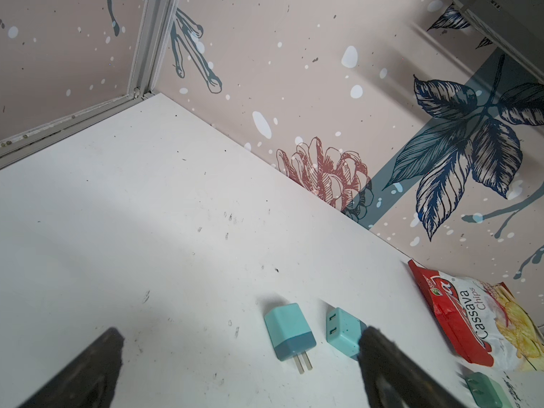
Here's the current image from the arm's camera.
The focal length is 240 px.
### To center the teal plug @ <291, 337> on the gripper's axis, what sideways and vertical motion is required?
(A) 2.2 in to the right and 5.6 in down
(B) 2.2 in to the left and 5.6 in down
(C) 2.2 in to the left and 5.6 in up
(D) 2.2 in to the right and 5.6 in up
(A) 2.2 in to the right and 5.6 in down

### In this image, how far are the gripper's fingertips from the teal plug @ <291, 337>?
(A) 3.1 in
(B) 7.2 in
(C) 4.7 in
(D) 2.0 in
(B) 7.2 in

